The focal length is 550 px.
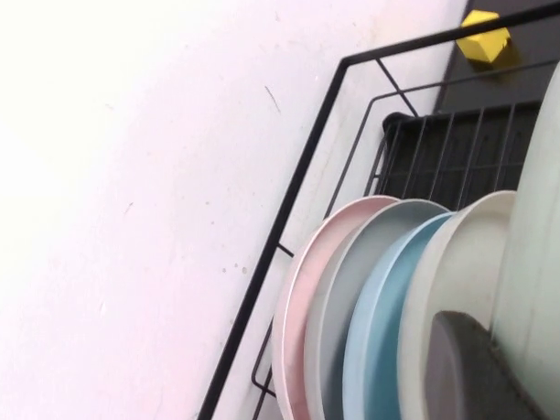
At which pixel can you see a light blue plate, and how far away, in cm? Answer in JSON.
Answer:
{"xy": [377, 328], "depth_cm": 29.4}

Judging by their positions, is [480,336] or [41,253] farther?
[41,253]

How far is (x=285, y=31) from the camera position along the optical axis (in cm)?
49.5

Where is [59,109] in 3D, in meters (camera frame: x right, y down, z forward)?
(-0.140, -0.064, 0.354)

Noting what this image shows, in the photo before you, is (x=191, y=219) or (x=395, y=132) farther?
(x=395, y=132)

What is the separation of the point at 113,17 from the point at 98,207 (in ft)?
0.424

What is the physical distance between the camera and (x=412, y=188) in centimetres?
59.2

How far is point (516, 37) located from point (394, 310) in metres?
0.455

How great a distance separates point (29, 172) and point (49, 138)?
2.5 centimetres

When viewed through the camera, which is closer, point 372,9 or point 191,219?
point 191,219

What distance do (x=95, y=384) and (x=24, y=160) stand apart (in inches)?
6.22

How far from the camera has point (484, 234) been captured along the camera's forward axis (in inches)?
11.83

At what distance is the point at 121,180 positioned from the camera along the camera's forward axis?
0.384 metres

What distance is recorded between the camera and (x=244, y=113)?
46.8 centimetres

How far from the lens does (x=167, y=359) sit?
0.424 meters

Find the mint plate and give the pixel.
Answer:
[548, 246]

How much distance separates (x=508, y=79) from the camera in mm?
607

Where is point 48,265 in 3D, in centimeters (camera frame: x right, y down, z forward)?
(-14.7, 3.5, 35.2)

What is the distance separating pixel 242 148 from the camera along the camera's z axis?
0.468 metres
